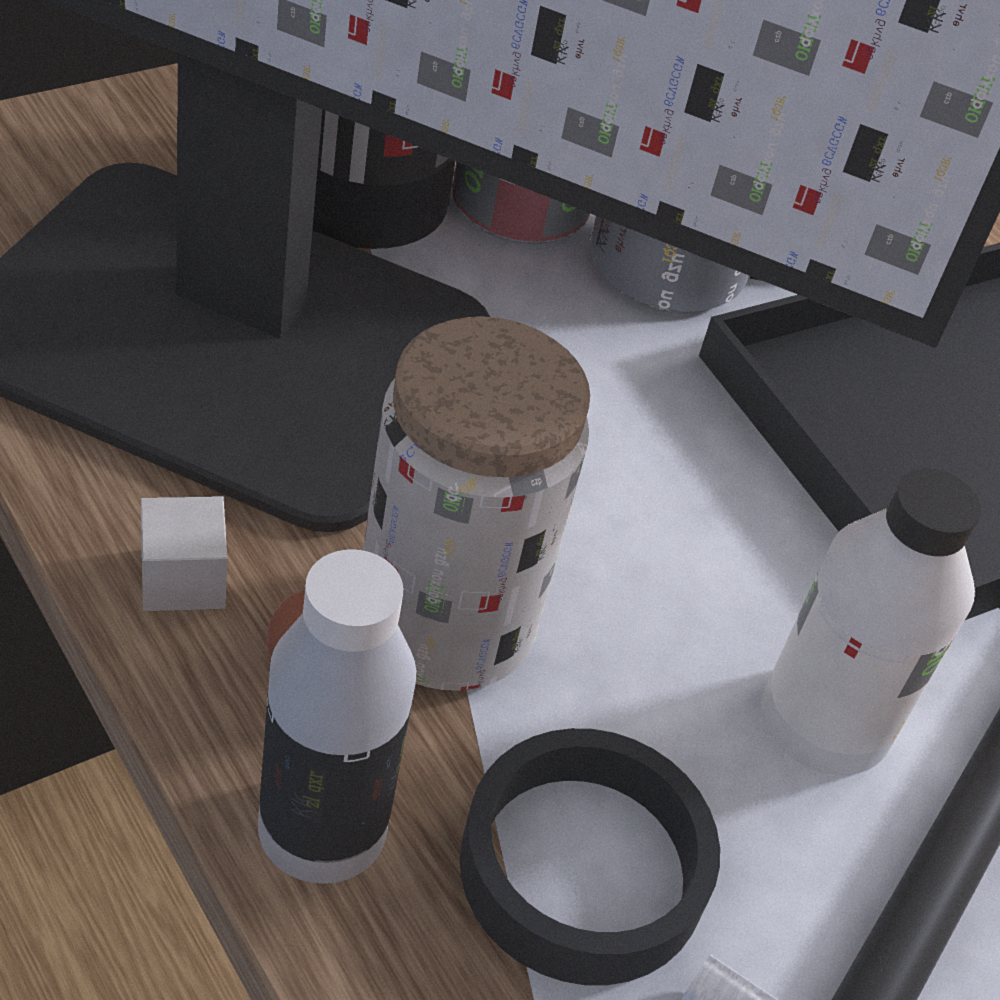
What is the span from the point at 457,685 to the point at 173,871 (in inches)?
37.88

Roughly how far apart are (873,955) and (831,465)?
9.35 inches

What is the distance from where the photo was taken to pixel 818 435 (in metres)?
0.79

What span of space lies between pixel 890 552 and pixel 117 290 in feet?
1.26

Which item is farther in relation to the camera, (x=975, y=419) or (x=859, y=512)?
(x=975, y=419)

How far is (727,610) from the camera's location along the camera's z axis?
0.71 metres

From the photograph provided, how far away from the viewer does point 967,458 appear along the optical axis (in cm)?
79.4

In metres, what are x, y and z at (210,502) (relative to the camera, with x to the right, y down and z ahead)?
(-0.116, 0.001, 0.667)

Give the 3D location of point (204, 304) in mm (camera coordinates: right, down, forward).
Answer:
(-137, -91, 774)

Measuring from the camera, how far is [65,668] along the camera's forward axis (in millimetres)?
1473

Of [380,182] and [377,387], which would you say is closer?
[377,387]

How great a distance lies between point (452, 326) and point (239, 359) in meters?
0.19

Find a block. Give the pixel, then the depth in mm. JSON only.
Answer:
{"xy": [183, 553], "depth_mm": 648}

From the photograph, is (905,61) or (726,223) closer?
(905,61)

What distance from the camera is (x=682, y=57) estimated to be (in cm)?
57.8

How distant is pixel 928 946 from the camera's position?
0.59 metres

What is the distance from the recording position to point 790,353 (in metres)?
0.83

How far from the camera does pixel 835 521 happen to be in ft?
2.47
